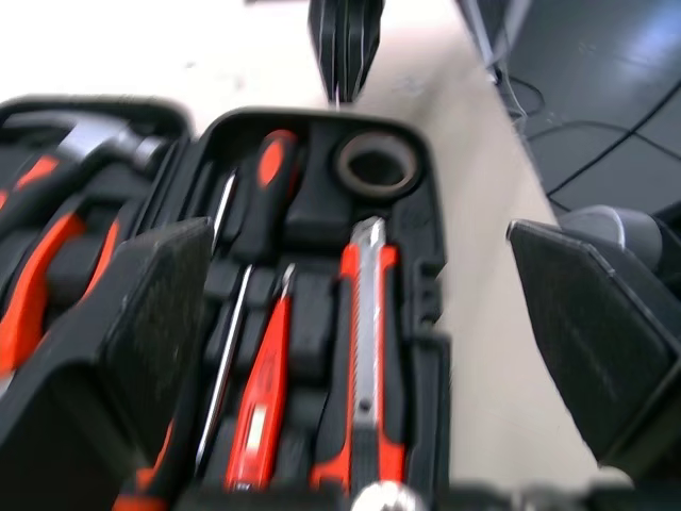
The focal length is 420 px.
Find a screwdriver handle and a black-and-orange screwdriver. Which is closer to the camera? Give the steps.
Screwdriver handle: at (275, 172), depth ≈ 23.3 cm
Black-and-orange screwdriver: at (261, 410), depth ≈ 17.1 cm
Comparison: 17.1 < 23.3
Closer: black-and-orange screwdriver
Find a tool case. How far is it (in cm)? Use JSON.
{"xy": [96, 452], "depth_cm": 6.4}
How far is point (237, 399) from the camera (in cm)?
18.2
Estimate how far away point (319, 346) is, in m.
0.187
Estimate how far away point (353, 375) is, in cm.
17.8
